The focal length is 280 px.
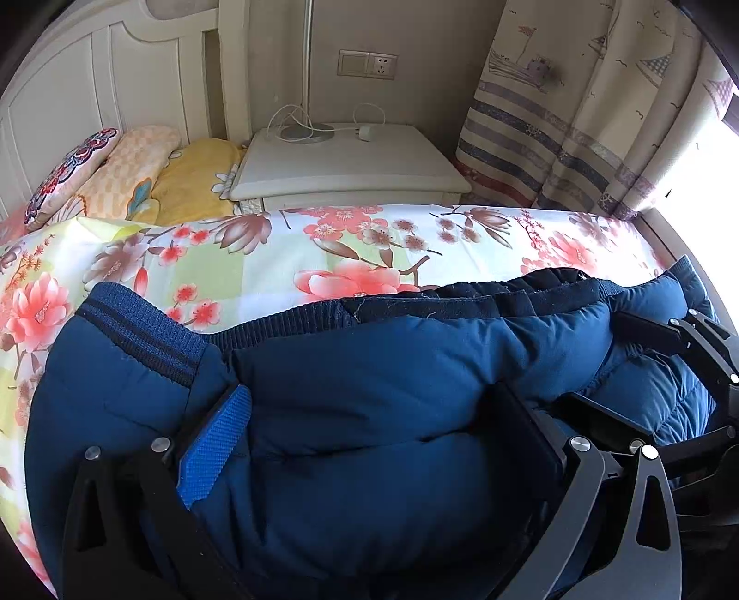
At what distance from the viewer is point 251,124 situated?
675 millimetres

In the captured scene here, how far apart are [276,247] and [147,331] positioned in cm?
11.4

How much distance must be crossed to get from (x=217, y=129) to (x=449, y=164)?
0.672 m

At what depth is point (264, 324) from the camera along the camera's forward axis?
0.124 metres

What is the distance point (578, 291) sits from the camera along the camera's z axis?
149mm

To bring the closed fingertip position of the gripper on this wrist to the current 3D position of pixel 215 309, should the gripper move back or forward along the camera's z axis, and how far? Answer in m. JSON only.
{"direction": "forward", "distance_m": 0.023}

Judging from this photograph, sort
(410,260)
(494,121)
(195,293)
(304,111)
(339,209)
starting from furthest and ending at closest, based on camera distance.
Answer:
(304,111) > (494,121) > (339,209) > (410,260) > (195,293)

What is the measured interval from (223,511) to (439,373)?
0.092m

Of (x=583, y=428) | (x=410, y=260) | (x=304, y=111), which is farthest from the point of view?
(x=304, y=111)

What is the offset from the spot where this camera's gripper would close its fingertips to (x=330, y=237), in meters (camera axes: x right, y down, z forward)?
(-0.029, -0.083, 0.068)

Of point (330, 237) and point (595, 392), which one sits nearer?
point (595, 392)

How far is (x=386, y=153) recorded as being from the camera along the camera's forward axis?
0.621m

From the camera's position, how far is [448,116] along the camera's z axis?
0.781 m

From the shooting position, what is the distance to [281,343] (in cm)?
10.4

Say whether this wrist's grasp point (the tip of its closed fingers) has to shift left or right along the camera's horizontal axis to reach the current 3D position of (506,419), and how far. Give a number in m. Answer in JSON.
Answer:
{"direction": "right", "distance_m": 0.050}

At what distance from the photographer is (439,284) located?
0.183 m

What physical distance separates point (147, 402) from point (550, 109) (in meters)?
0.797

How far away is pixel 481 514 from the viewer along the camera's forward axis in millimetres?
72

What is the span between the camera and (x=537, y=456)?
6.8 cm

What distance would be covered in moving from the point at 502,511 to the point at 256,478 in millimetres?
89

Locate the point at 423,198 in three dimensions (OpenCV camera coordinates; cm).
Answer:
(11.3, -23.4, 58.9)

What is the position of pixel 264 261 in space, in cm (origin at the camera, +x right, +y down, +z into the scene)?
(-7.1, -2.9, 17.9)

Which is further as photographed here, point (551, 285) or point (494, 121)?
point (494, 121)

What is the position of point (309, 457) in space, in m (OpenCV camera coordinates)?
(-0.023, 0.056, 0.093)

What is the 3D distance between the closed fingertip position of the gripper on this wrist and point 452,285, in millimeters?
78

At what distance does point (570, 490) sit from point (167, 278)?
232 mm

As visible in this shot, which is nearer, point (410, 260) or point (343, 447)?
point (343, 447)
